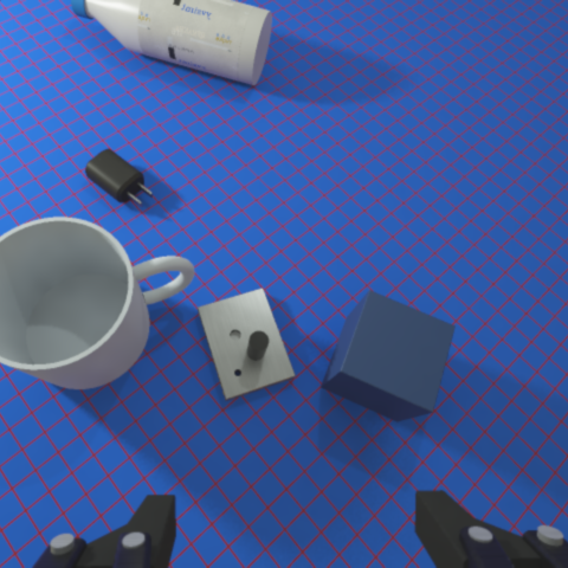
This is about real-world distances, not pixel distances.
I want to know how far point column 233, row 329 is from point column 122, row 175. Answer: 16 centimeters
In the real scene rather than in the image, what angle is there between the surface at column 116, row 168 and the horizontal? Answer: 1 deg
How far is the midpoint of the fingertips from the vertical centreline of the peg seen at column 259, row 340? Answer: 9 centimeters
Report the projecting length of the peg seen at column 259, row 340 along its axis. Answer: 3 centimeters
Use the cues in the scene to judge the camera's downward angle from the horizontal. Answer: 66 deg
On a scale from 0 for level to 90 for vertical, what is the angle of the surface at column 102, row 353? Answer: 89 deg
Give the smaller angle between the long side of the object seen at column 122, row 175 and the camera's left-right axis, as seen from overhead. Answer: 37 deg
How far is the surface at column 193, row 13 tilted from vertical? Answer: 64 deg
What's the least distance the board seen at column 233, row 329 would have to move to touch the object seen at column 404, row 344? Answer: 2 centimeters
